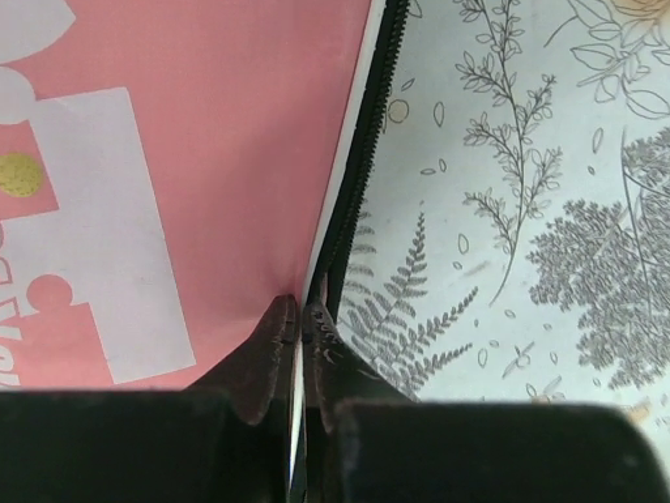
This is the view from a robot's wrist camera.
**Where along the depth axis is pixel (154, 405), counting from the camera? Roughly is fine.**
3 centimeters

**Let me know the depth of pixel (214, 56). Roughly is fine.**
14 centimeters

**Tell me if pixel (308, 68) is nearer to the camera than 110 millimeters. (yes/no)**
no

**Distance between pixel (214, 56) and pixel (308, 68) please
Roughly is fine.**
3 centimeters

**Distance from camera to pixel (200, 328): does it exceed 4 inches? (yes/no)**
yes

